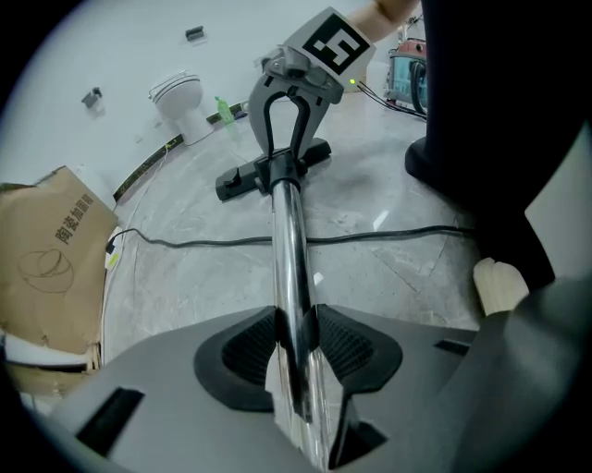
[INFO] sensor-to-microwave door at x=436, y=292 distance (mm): Not found
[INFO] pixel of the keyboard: Not found
[INFO] less depth (the chrome tube at x=292, y=249 vs the point at x=265, y=273): chrome tube at x=292, y=249
